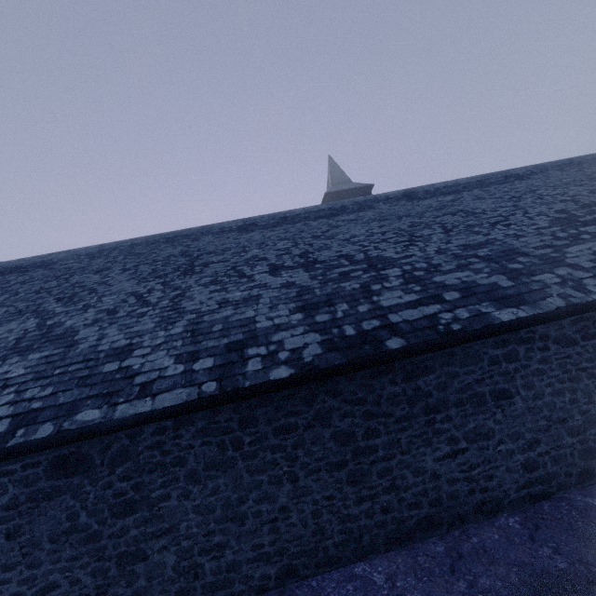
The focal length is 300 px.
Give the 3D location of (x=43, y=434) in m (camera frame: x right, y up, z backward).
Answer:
(-3.78, -2.02, -4.42)

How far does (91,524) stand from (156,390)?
199cm

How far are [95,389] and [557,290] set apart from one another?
28.7 ft

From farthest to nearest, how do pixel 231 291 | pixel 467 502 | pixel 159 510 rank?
pixel 231 291 > pixel 467 502 > pixel 159 510

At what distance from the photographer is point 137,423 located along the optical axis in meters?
4.50

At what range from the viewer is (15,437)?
445 cm

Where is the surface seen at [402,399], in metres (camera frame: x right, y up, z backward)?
(1.76, -1.70, -5.02)

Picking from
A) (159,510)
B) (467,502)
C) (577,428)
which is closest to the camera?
(159,510)

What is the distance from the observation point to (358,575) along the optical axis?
4.25 m

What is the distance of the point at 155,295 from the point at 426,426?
22.1 ft

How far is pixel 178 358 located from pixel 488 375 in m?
5.55

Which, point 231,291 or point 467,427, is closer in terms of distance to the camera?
point 467,427

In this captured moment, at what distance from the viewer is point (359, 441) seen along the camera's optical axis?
4836mm

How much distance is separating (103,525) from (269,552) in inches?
96.9

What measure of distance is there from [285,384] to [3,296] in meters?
9.35

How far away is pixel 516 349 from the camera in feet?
17.5

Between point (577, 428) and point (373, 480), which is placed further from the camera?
point (577, 428)

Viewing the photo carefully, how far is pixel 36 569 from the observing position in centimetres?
420

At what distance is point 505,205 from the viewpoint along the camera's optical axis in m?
10.4

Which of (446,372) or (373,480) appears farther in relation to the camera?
(446,372)

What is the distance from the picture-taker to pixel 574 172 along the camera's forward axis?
12.6 m

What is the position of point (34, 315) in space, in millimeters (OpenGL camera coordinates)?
(-6625, -434, -7504)

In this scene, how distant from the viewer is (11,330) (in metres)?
7.04
